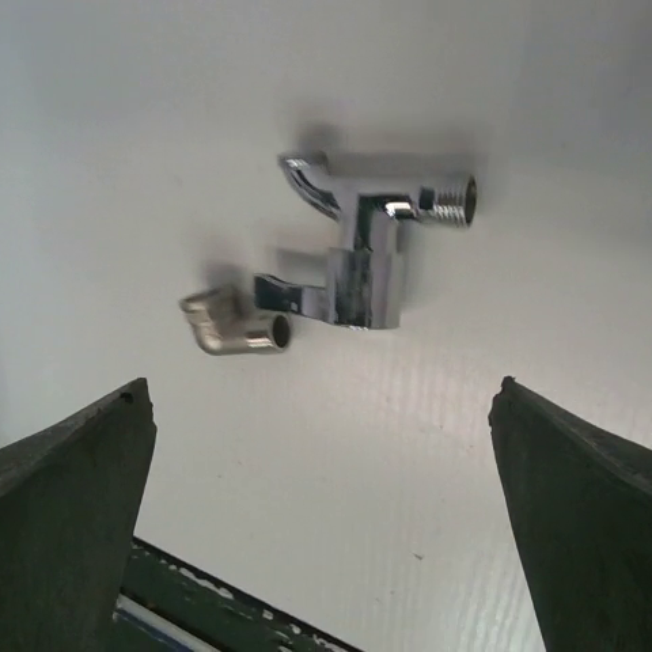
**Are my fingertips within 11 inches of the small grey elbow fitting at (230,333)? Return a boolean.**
true

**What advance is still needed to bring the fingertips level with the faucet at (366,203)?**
9.1 centimeters

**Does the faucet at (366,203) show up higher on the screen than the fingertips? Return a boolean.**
true

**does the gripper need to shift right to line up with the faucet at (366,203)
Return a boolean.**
true

